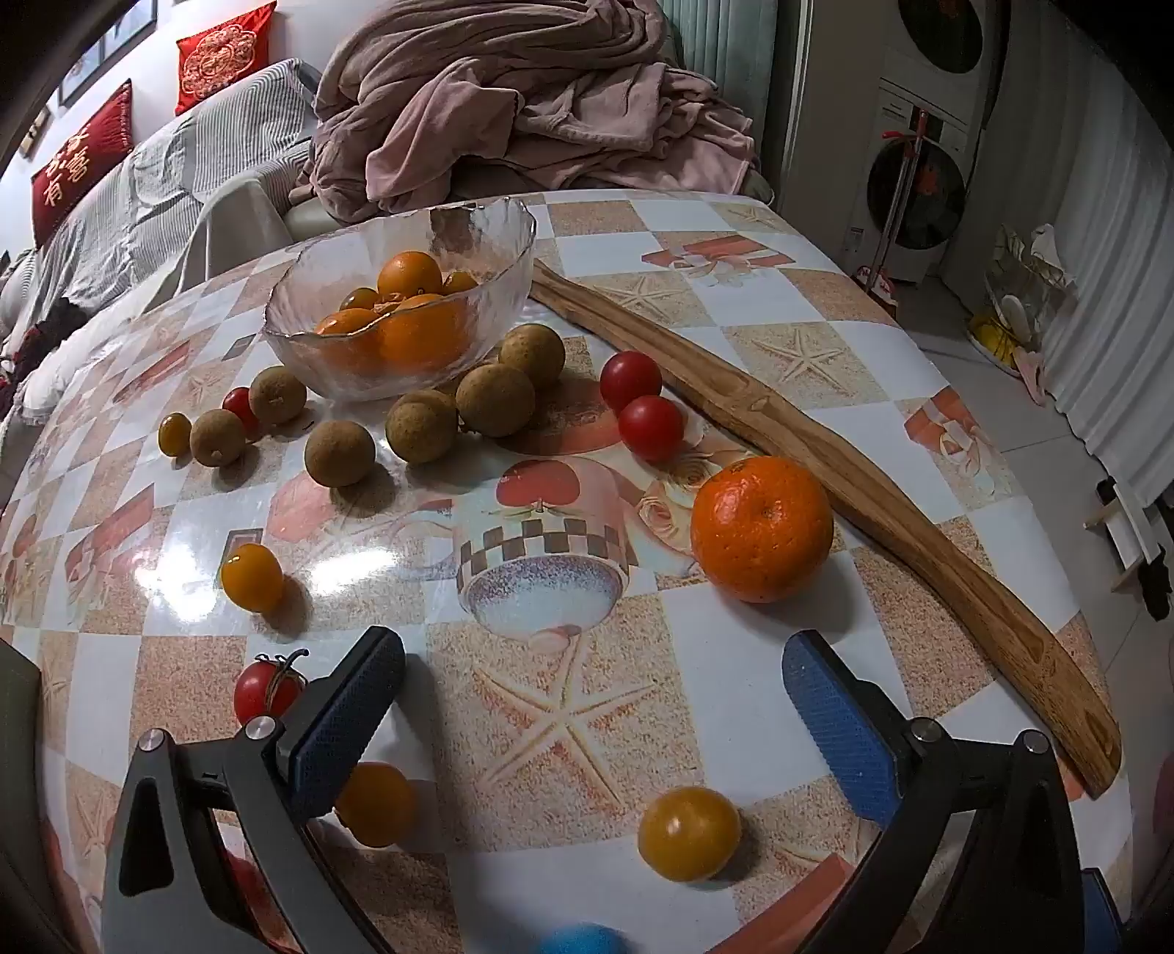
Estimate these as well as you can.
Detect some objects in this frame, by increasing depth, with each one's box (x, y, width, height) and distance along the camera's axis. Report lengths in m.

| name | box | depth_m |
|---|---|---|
| yellow cherry tomato | [638, 787, 103, 95] | 0.071 |
| yellow cherry tomato | [335, 762, 82, 86] | 0.075 |
| red cherry tomato | [233, 656, 72, 70] | 0.083 |
| yellow cherry tomato | [220, 543, 64, 70] | 0.105 |
| brown longan fruit | [304, 420, 72, 68] | 0.131 |
| brown longan fruit | [385, 390, 74, 75] | 0.134 |
| brown longan fruit | [189, 409, 58, 58] | 0.138 |
| red cherry tomato | [618, 396, 67, 65] | 0.139 |
| clear glass bowl | [263, 198, 273, 203] | 0.140 |
| brown longan fruit | [456, 363, 80, 74] | 0.143 |
| red cherry tomato | [599, 351, 64, 64] | 0.149 |
| brown longan fruit | [249, 365, 58, 61] | 0.152 |
| red cherry tomato | [222, 387, 38, 47] | 0.153 |
| brown longan fruit | [498, 323, 68, 66] | 0.155 |

